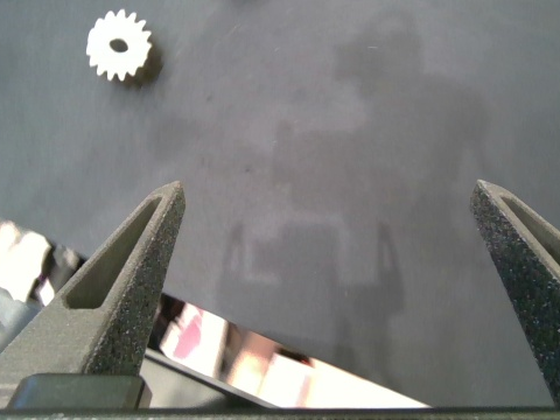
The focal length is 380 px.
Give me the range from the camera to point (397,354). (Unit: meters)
0.263 m
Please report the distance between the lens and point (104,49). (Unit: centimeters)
25.8 cm
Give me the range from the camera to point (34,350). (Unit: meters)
0.069 m
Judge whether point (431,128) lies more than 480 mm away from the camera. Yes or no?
no
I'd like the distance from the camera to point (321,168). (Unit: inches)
10.6 in
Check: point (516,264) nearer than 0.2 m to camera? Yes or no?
yes
